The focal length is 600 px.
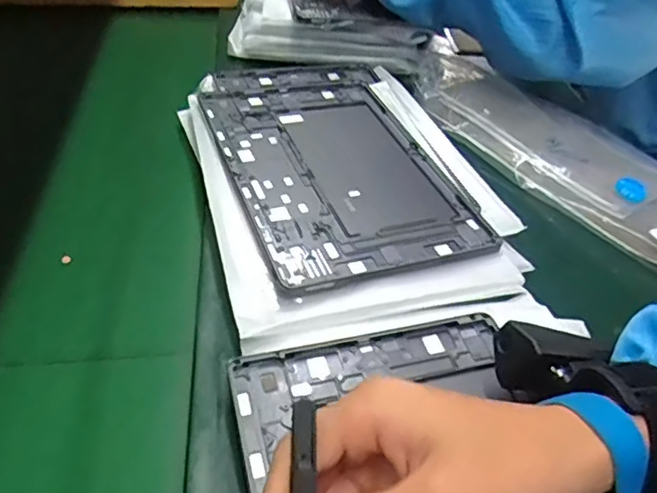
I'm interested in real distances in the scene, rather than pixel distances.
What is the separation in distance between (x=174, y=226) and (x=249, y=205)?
0.215ft

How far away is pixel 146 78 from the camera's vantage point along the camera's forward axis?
60.4cm

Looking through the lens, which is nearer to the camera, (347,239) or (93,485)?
(93,485)

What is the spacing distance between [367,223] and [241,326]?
13.1 cm

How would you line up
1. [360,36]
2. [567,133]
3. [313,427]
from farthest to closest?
[360,36]
[567,133]
[313,427]

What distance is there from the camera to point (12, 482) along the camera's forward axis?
30.6cm

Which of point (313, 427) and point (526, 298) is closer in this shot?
point (313, 427)

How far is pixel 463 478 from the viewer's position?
0.750ft

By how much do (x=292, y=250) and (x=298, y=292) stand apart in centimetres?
3.8

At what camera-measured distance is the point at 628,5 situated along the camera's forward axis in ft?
1.677

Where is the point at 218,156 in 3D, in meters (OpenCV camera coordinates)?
(-0.089, -0.072, 0.482)

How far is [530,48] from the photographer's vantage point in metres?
0.543

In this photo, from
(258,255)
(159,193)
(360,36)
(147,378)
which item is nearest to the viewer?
(147,378)

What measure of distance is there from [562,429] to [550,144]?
0.357 metres

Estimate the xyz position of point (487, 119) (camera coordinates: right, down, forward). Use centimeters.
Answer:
(15.7, -12.5, 58.5)

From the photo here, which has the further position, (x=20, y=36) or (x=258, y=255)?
(x=20, y=36)

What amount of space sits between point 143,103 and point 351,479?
42.7cm

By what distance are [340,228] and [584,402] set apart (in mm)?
214

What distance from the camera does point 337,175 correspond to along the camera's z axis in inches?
19.09

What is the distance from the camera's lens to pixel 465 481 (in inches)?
8.98

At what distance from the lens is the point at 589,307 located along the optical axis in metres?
0.497

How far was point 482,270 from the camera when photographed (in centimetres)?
42.5

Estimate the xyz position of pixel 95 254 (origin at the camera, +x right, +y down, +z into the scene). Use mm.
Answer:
(-173, 6, 443)
